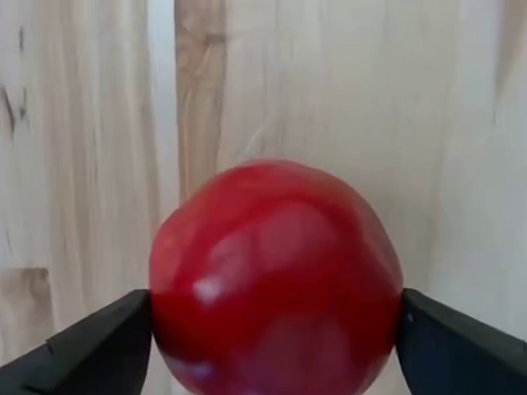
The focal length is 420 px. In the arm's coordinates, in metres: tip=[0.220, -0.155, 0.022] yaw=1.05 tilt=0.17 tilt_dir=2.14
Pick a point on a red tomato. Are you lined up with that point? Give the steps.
Red tomato: at (273, 290)
Going straight down, the gripper lands at: (276, 311)
Offset right in the picture ≈ -0.004 m
Offset up in the picture ≈ 0.014 m
Picture right, in the arm's axes = (cos(yaw), sin(yaw)) = (cos(1.05), sin(1.05)) = (0.498, 0.867)
Picture up, in the arm's axes = (-sin(yaw), cos(yaw)) = (-0.867, 0.498)
Move = offset right × picture right + offset up × picture up = -0.004 × (0.498, 0.867) + 0.014 × (-0.867, 0.498) = (-0.014, 0.004) m
New position = tip + move = (0.220, -0.155) + (-0.014, 0.004) = (0.206, -0.151) m
Distance to move = √((-0.014)² + 0.004²) = 0.015 m
Lined up (within 0.02 m)? 0.015 < 0.02, so yes
